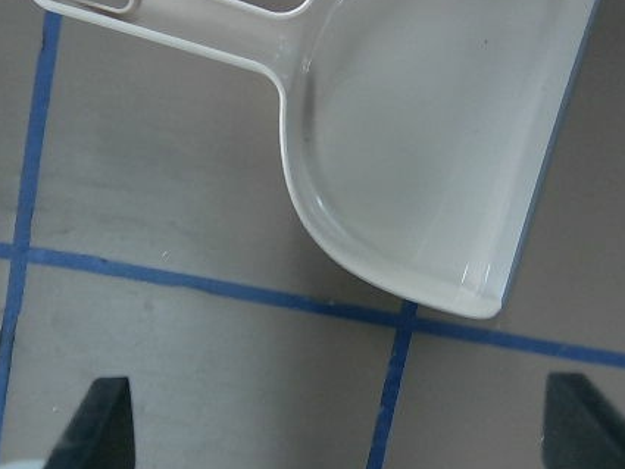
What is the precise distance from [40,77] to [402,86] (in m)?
0.213

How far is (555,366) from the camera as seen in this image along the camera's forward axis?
440 mm

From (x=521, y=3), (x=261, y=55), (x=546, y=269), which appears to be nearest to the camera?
(x=261, y=55)

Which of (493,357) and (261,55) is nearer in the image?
(261,55)

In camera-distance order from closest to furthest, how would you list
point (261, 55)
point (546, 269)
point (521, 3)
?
1. point (261, 55)
2. point (521, 3)
3. point (546, 269)

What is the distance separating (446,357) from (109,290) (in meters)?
0.213

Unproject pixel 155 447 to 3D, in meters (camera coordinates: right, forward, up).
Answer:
(-0.099, 0.435, -0.135)

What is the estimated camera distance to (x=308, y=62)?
0.399 meters

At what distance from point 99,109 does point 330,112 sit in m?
0.137

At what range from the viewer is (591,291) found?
433 mm

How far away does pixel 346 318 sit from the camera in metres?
0.428

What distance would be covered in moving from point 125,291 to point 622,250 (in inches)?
12.06

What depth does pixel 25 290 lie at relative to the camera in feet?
1.361

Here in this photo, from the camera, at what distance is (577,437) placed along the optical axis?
0.131 meters

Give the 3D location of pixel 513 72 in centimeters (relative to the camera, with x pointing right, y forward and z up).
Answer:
(11.9, 40.9, 9.6)

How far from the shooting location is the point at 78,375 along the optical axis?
425 millimetres

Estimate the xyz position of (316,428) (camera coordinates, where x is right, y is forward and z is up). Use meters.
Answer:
(0.003, 0.438, -0.122)

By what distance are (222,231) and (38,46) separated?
15.3 cm

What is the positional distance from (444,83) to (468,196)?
0.069m

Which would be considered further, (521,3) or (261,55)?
(521,3)

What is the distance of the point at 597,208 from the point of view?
0.425 meters

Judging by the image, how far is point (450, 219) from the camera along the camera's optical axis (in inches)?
16.58

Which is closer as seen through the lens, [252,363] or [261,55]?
[261,55]
